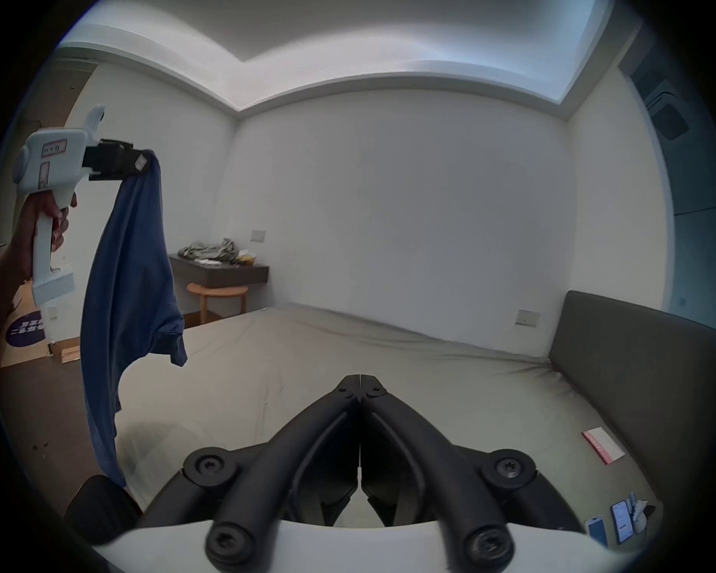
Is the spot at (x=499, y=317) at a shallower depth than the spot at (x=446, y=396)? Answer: no
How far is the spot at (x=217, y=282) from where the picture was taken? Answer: about 1.29 meters
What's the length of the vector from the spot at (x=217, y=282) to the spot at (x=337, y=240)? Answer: about 0.91 meters
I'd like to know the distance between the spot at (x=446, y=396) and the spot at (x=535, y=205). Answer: about 1.33 meters
